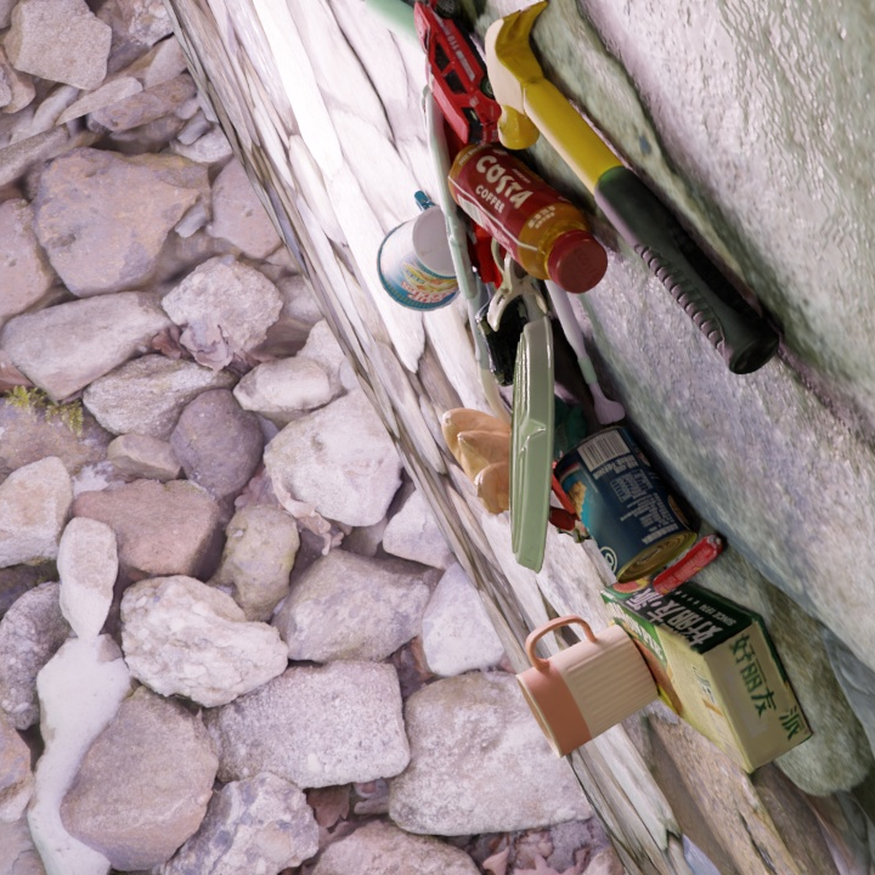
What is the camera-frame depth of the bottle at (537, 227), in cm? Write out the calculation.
Edges: (460, 149), (596, 285)
Real span parallel to the image plane ≈ 14.1 cm
Span in pixels = √((596 - 460)² + (285 - 149)²) = 192 px
Focal length ≈ 1120 px
Distance from the camera = focal length · real span / span in pixels = 1120 · 14.1 / 192 = 82.2 cm
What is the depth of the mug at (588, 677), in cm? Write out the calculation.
Edges: (530, 709), (635, 643)
Real span parallel to the image plane ≈ 11.3 cm
Span in pixels = √((635 - 530)² + (709 - 643)²) = 124 px
Distance from the camera = focal length · real span / span in pixels = 1120 · 11.3 / 124 = 102.1 cm
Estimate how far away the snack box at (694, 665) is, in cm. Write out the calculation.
Edges: (650, 587), (763, 766)
Real span parallel to the image plane ≈ 18.3 cm
Span in pixels = √((763 - 650)² + (766 - 587)²) = 212 px
Distance from the camera = focal length · real span / span in pixels = 1120 · 18.3 / 212 = 96.7 cm
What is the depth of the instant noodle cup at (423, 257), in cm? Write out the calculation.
Edges: (421, 211), (440, 308)
Real span parallel to the image plane ≈ 9.9 cm
Span in pixels = √((440 - 421)² + (308 - 211)²) = 99 px
Distance from the camera = focal length · real span / span in pixels = 1120 · 9.9 / 99 = 112.0 cm
